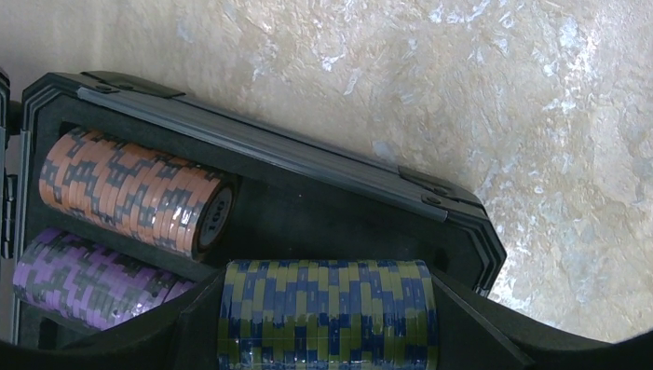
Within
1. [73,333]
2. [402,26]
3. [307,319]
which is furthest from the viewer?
[73,333]

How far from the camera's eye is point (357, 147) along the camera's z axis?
20.5 cm

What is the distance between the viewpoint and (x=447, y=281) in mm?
122

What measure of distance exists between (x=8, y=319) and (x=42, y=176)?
0.098 meters

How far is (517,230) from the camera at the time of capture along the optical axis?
202 millimetres

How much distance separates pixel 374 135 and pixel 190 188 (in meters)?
0.093

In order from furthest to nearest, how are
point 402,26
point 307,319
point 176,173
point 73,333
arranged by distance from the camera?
point 73,333 > point 402,26 > point 176,173 > point 307,319

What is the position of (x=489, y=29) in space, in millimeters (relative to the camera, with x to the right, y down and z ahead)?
(74, -70, 178)

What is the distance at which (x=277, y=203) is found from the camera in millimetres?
186

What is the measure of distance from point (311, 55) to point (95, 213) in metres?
0.118

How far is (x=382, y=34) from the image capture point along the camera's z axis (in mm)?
187

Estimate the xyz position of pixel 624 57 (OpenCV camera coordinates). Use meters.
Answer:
(0.131, -0.056, 0.172)

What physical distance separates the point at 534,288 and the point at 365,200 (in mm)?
117

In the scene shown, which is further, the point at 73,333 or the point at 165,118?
the point at 73,333

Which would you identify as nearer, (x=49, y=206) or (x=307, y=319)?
(x=307, y=319)

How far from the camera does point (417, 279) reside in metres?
0.126

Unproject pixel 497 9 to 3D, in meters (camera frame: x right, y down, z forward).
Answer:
(0.076, -0.078, 0.175)

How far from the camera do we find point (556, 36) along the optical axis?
6.86 inches

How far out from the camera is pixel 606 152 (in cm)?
18.4

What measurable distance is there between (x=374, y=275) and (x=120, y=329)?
7.2 centimetres

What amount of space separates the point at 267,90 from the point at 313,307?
0.403 ft

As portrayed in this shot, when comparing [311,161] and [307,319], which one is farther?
[311,161]

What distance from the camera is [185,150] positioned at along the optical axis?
0.545ft
